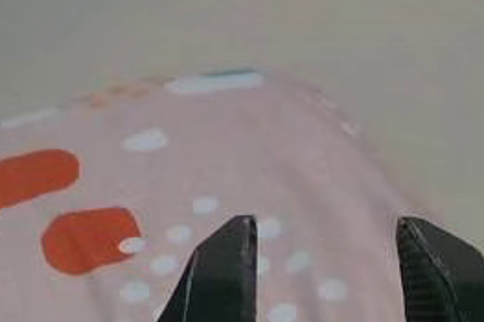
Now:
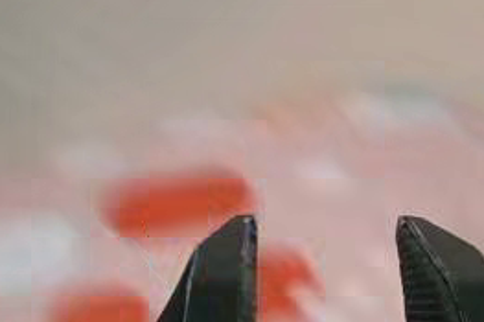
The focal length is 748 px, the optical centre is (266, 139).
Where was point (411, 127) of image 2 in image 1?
[231, 98]
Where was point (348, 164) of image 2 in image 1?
[172, 133]
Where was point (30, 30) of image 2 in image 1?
out of view
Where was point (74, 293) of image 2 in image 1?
out of view
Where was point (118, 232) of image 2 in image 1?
out of view
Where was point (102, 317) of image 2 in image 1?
out of view
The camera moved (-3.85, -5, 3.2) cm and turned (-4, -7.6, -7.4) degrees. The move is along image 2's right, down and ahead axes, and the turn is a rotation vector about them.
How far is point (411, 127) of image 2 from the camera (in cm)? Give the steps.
Match in image 1: (231, 98)
Lens distortion: small
With the camera's turn undone = (231, 98) rotated by (4, 7.6, 7.4) degrees = (339, 47)
Parallax in y = 47 - 127 = -80 px
Pixels from centre = 47 - 139 = -92 px
Depth = (focal length * move down - pixels from centre * move ahead) / parallax = (748 * (-5) - (-92) * 3.2) / (-80) = (-3740 - (-294.4)) / (-80) = -3445.6 / (-80) = 43.1 cm
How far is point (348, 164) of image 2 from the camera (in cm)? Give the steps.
Match in image 1: (172, 133)
Lens distortion: small
With the camera's turn undone = (172, 133) rotated by (4, 7.6, 7.4) degrees = (276, 75)
Parallax in y = 75 - 164 = -89 px
Pixels from centre = 75 - 139 = -64 px
Depth = (focal length * move down - pixels from centre * move ahead) / parallax = (748 * (-5) - (-64) * 3.2) / (-89) = (-3740 - (-204.8)) / (-89) = -3535.2 / (-89) = 39.7 cm
